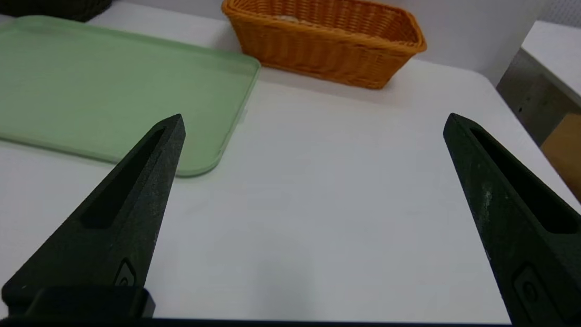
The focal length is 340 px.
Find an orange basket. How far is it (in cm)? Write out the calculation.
Position in the image: (322, 47)
Edges: (222, 12), (415, 55)
Apparent size = sqrt((415 - 222)**2 + (55 - 12)**2) = 198 px
True size ~ 26.8 cm
Depth = focal length * true size / apparent size = 340 * 26.8 / 198 = 46.0 cm
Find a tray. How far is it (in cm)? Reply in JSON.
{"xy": [76, 85], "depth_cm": 41.8}
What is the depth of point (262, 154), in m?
0.37
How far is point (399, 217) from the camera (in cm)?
32.6
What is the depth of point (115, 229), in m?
0.07
